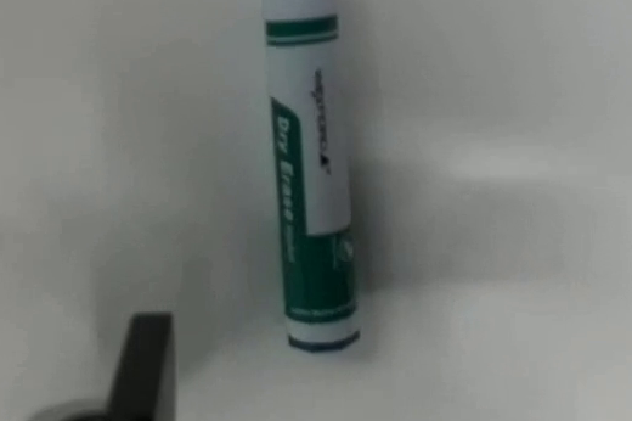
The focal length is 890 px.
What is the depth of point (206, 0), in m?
0.218
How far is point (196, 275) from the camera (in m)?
0.245
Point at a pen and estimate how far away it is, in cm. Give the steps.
Position in the image: (309, 121)
Endpoints: (267, 79), (344, 74)
Apparent size = √((344 − 267)² + (79 − 74)²) = 77 px
Real size ≈ 1.9 cm
Distance from the camera = focal length × real size ÷ apparent size = 890 × 1.9 ÷ 77 = 22.0 cm
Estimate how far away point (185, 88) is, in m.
0.226
